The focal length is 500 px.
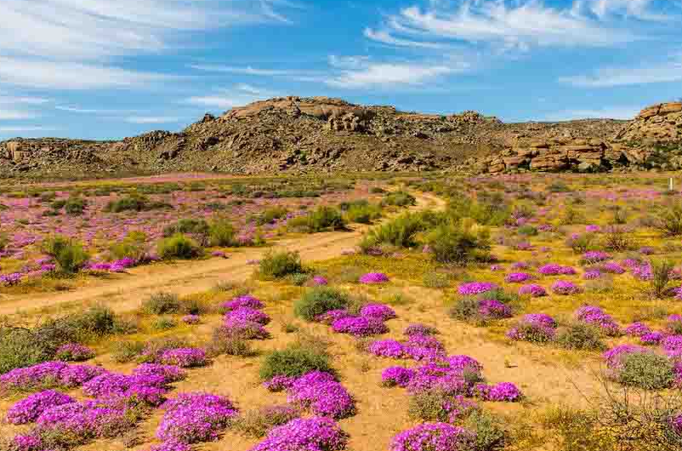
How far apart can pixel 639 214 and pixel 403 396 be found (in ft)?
89.6

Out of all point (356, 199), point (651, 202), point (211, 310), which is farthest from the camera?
point (356, 199)

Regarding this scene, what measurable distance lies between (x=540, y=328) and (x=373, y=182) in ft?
200

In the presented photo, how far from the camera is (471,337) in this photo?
11796 millimetres

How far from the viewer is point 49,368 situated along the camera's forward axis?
35.3 feet

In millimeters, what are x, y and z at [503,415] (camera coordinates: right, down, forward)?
(2719, 3175, 7835)

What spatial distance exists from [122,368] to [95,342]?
2.10 meters

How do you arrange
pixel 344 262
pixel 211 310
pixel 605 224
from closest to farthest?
pixel 211 310 → pixel 344 262 → pixel 605 224

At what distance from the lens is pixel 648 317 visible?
38.7 ft

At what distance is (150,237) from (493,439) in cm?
2564

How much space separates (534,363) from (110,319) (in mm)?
10752

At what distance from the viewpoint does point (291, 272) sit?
1956 cm

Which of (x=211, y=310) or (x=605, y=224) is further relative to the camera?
(x=605, y=224)

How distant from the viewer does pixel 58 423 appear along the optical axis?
8.31 meters

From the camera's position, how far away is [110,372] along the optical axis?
35.2ft

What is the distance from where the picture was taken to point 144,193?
5733 centimetres

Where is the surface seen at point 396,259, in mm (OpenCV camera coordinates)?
(2528, 1536, 21684)

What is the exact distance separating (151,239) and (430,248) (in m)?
15.6

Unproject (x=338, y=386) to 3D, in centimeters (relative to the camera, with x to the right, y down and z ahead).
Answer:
(-2, 302, 927)

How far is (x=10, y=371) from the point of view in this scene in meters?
10.8

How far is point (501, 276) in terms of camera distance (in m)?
17.5

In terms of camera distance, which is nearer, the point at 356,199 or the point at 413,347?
the point at 413,347

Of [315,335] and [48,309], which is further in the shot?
[48,309]
